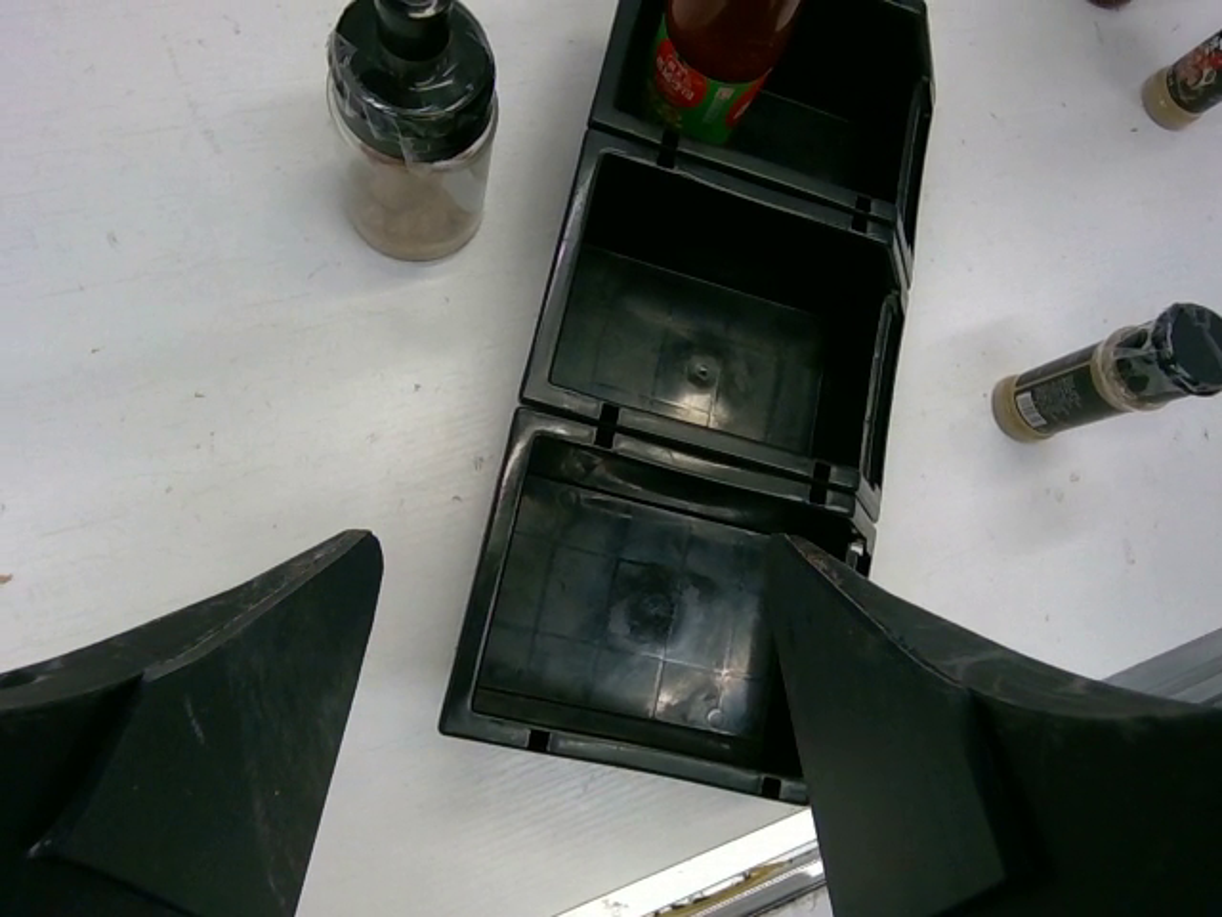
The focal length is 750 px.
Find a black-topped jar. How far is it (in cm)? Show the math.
Position in the image: (413, 71)
Edge pixels: (338, 129), (493, 129)
Size in the image = 493 - 338 = 155 px
True size ≈ 5.7 cm
Distance from the camera = focal length · true size / size in the image = 750 · 5.7 / 155 = 27.6 cm
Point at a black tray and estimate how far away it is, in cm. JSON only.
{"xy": [617, 644], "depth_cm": 34.8}
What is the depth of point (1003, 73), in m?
0.46
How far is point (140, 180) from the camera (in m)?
0.34
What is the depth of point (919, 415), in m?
0.40
